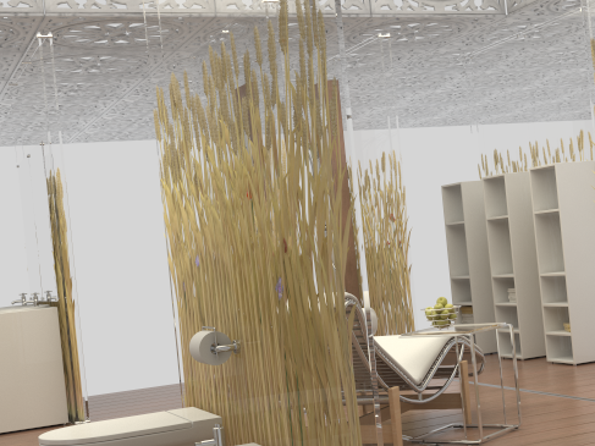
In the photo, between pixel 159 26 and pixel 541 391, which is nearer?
pixel 159 26

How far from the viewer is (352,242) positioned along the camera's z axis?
2877mm

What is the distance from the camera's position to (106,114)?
12.5 m

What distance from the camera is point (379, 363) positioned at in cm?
504

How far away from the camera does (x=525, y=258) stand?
330 inches

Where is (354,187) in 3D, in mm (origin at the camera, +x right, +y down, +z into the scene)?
(152, -93, 2848)

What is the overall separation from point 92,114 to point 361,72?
4726mm

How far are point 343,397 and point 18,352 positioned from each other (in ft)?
16.2

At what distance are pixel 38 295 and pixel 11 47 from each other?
193 cm

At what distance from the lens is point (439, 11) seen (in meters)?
8.72

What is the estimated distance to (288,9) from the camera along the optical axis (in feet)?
9.78

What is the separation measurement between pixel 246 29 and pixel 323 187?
0.72 metres

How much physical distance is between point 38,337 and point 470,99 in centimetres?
428

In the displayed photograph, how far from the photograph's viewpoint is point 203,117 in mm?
3844

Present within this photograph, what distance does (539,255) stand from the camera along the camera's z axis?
8013 millimetres

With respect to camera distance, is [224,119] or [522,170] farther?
[522,170]

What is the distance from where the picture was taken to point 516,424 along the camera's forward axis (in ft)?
18.2

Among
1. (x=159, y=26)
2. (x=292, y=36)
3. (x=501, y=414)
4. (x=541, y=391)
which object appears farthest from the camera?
(x=541, y=391)

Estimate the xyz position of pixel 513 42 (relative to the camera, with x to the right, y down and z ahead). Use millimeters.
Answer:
(1759, -1472, 8751)

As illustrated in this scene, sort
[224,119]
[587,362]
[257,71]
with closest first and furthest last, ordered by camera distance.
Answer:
1. [257,71]
2. [224,119]
3. [587,362]

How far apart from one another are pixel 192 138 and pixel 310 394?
4.25 feet

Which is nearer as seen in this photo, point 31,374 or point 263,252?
point 263,252

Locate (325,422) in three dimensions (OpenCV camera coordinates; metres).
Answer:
(0.08, 0.55, 2.97)
